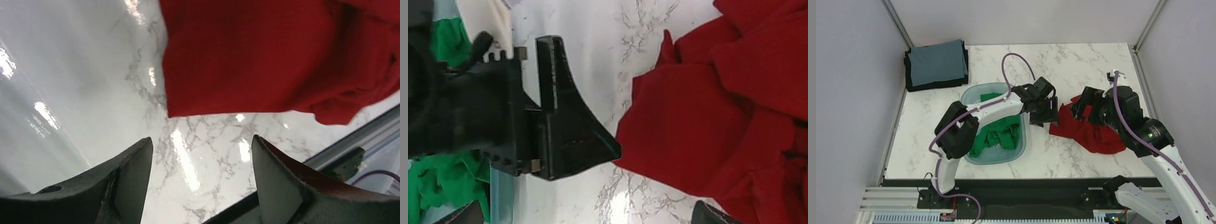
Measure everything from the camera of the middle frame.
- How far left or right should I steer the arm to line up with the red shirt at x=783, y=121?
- 15.6 centimeters right
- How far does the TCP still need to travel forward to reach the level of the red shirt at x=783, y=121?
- Approx. 13.1 centimeters
